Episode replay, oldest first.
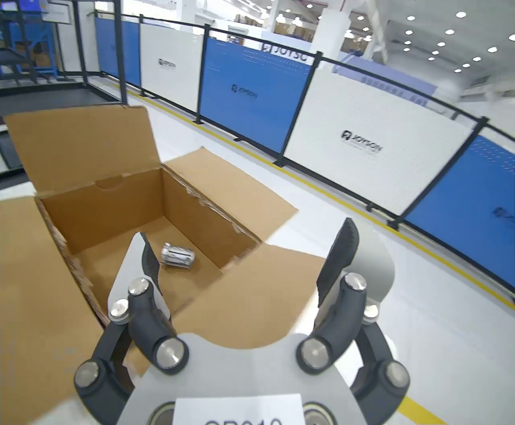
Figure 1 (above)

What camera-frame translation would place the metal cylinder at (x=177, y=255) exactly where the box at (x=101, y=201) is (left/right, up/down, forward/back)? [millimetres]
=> left 148, up 111 and back 21
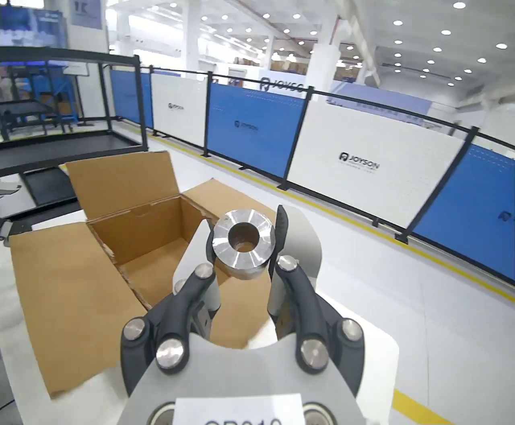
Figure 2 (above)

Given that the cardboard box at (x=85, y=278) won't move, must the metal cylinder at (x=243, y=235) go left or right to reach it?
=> left
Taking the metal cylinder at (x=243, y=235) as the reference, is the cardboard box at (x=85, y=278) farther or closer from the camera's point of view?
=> farther
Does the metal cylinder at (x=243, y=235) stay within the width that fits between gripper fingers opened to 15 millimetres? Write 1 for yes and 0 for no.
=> 0
